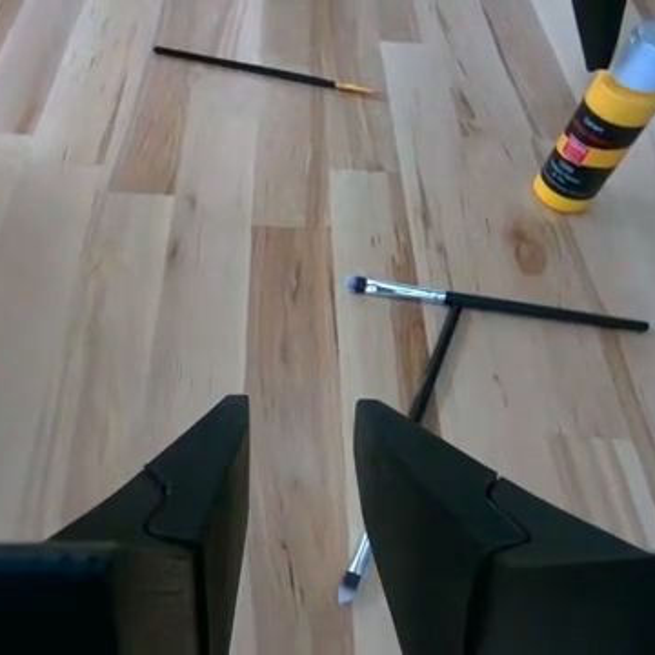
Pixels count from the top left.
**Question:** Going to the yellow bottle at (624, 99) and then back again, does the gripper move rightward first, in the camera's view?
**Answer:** yes

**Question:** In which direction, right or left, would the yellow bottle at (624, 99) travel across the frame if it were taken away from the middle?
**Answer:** right

